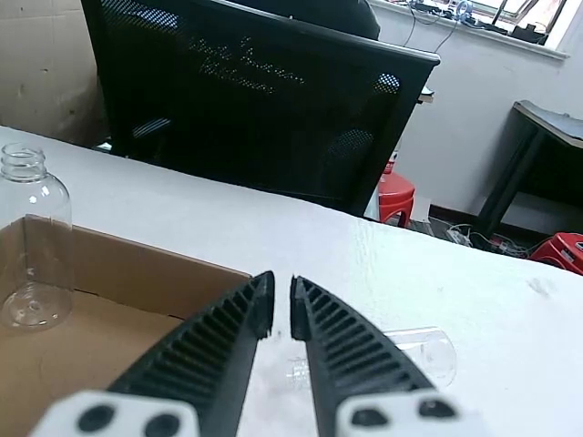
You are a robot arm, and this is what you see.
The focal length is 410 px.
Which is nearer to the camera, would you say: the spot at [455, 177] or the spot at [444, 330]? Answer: spot at [444, 330]
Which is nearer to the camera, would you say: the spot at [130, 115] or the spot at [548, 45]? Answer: spot at [130, 115]
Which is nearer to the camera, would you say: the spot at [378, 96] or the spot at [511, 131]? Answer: spot at [378, 96]
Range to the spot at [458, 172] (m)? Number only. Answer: 1.79
